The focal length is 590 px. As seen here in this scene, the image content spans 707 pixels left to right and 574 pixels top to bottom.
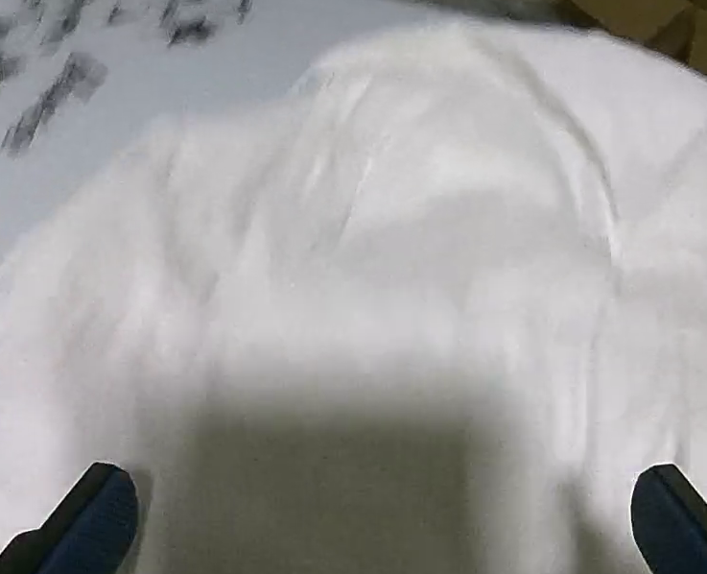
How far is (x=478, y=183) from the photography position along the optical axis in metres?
0.24

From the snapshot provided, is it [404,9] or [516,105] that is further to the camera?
[404,9]

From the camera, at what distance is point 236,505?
152mm

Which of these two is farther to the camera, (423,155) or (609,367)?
(423,155)

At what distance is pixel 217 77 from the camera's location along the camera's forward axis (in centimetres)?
32.9

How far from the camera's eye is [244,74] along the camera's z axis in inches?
13.15

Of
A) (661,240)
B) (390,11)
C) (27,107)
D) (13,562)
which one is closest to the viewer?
(13,562)

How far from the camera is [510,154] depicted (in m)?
0.25

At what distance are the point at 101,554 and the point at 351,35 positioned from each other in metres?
0.36

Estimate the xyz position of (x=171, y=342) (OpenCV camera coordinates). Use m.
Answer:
(-0.058, 0.017, 0.181)

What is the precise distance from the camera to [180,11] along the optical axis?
15.09 inches

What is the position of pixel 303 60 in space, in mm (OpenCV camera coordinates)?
(-32, -141, 350)

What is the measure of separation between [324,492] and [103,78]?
0.29 metres

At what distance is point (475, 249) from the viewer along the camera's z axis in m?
0.22

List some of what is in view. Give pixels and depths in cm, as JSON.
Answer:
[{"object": "puffy white quilted garment", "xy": [492, 248], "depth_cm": 22.3}]

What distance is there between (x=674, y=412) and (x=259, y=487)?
0.14 m

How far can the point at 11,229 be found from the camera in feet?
0.78

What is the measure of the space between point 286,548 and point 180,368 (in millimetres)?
64
